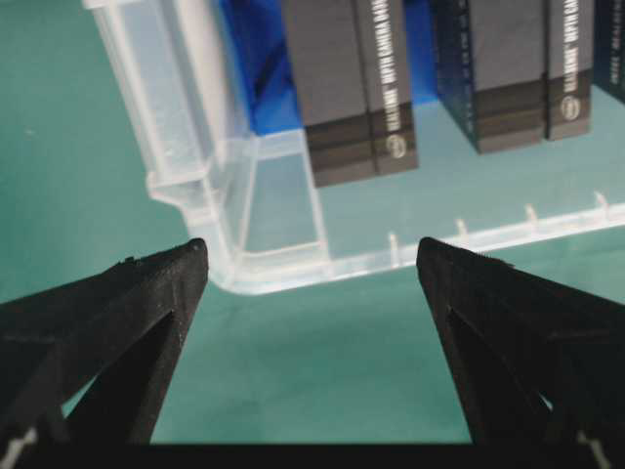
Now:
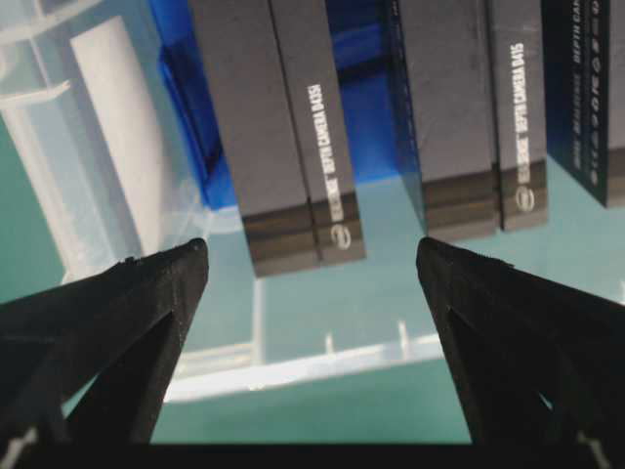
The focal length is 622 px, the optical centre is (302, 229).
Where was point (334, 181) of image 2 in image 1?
[392, 91]
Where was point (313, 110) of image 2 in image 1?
[376, 21]
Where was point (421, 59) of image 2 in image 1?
out of view
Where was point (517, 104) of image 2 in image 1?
[568, 14]
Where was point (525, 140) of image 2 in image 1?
[574, 49]
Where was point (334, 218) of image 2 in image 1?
[390, 128]
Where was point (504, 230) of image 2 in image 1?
[549, 138]
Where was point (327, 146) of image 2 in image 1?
[388, 56]
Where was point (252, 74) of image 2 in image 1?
out of view
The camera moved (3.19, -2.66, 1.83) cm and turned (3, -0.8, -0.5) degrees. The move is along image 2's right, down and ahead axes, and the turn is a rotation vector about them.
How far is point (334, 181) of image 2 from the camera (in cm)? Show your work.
Same point in image 1: (392, 91)
Lens distortion: small
With the camera's turn undone = (392, 91) rotated by (-3, 0.8, 0.5) degrees = (401, 125)
Parallax in x = 401 - 334 = 67 px
Pixels from centre = 401 - 302 = 99 px
Depth = (focal length * move right - pixels from centre * move ahead) / parallax = (622 * 3.19 - 99 * 1.83) / 67 = (1984.18 - 181.17) / 67 = 1803.01 / 67 = 26.9 cm
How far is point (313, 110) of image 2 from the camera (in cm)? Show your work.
Same point in image 1: (376, 21)
Lens distortion: small
With the camera's turn undone = (376, 21) rotated by (-3, 0.8, 0.5) degrees = (385, 57)
Parallax in x = 385 - 313 = 72 px
Pixels from centre = 385 - 302 = 83 px
Depth = (focal length * move right - pixels from centre * move ahead) / parallax = (622 * 3.19 - 83 * 1.83) / 72 = (1984.18 - 151.89) / 72 = 1832.29 / 72 = 25.4 cm
